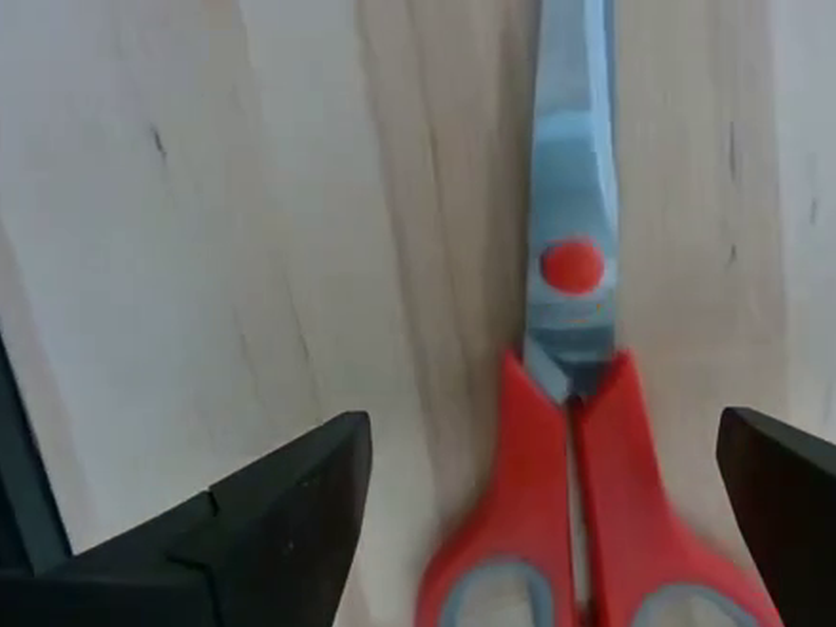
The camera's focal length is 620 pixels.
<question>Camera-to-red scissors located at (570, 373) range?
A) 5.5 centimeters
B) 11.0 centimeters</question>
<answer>B</answer>
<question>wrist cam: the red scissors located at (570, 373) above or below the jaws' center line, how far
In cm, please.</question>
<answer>1.1 centimeters up</answer>
